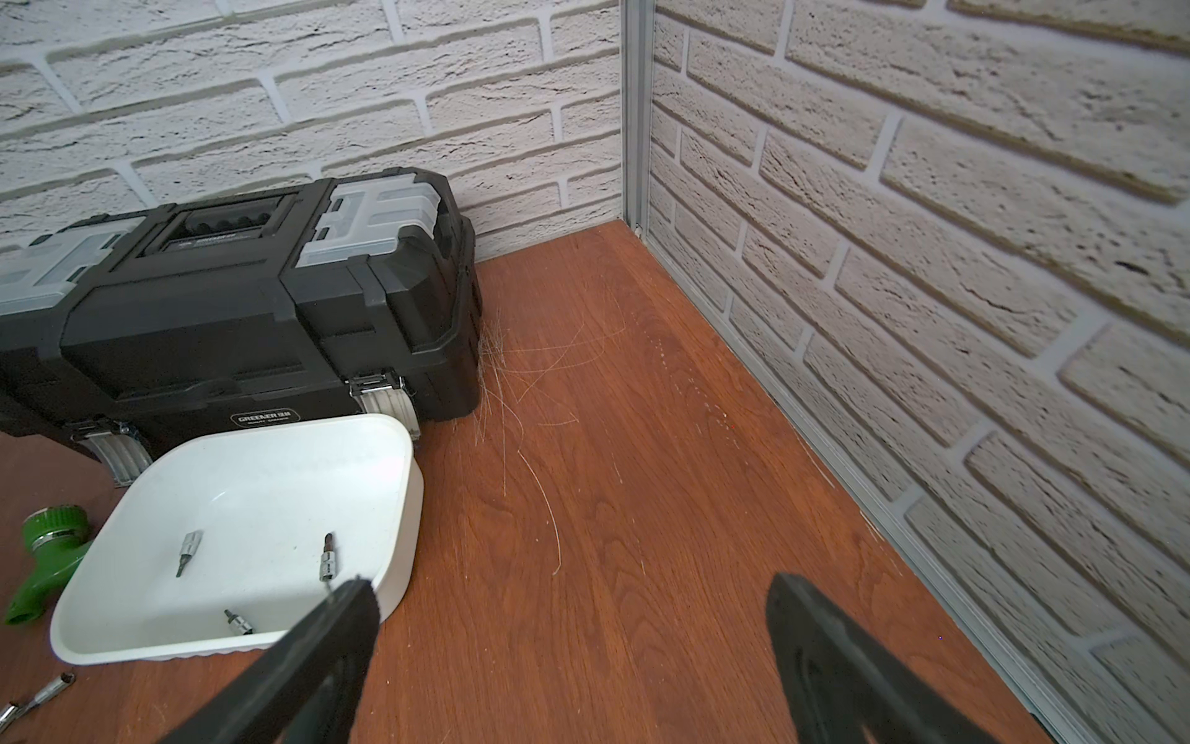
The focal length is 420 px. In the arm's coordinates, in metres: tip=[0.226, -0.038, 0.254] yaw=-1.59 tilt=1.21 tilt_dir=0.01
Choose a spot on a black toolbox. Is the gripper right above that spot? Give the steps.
Black toolbox: pixel (295, 303)
Where the gripper would land: (611, 717)
Error right in the image: about -0.223 m
Error up in the image: about 0.219 m
Image right, in the arm's axes = (cos(yaw), sin(yaw)) = (cos(-1.59), sin(-1.59)) = (-0.019, -1.000)
Image up, in the arm's axes = (-sin(yaw), cos(yaw)) = (1.000, -0.019)
Move = error right * image right + error up * image up = -0.223 * (-0.019, -1.000) + 0.219 * (1.000, -0.019) = (0.223, 0.219) m
Goal = tip + move = (0.226, -0.038) + (0.223, 0.219) = (0.449, 0.181) m
Distance to move = sqrt(0.223^2 + 0.219^2) = 0.313 m
Lined up (within 0.02 m)? 0.313 >= 0.02, so no
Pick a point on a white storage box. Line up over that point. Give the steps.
White storage box: pixel (270, 487)
Where the gripper would land: (611, 717)
Error right in the image: about -0.316 m
Error up in the image: about 0.161 m
Image right, in the arm's axes = (cos(yaw), sin(yaw)) = (cos(-1.59), sin(-1.59)) = (-0.019, -1.000)
Image up, in the arm's axes = (-sin(yaw), cos(yaw)) = (1.000, -0.019)
Move = error right * image right + error up * image up = -0.316 * (-0.019, -1.000) + 0.161 * (1.000, -0.019) = (0.167, 0.313) m
Goal = tip + move = (0.226, -0.038) + (0.167, 0.313) = (0.393, 0.275) m
Distance to move = sqrt(0.167^2 + 0.313^2) = 0.355 m
Lined up already (within 0.02 m)? 0.355 >= 0.02, so no
